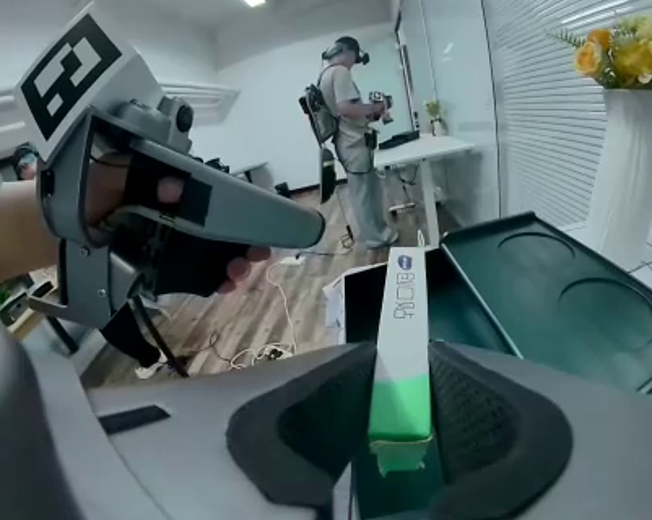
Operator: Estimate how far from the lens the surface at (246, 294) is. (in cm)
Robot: 203.3
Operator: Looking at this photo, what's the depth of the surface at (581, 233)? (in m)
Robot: 0.252
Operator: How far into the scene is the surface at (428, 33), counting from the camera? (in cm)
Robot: 136.0
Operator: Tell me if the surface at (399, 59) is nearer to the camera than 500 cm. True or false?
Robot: True
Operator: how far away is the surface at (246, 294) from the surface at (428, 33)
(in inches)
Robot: 101.9
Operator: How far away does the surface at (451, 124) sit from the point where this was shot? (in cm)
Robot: 144.6
